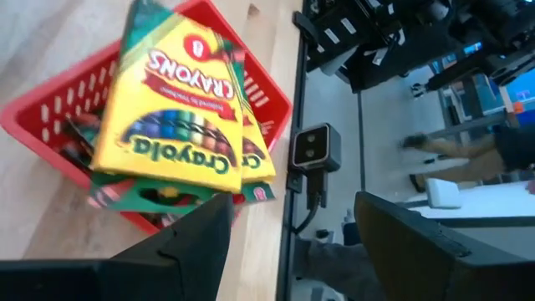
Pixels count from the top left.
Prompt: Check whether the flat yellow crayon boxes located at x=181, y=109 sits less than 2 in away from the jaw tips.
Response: Nope

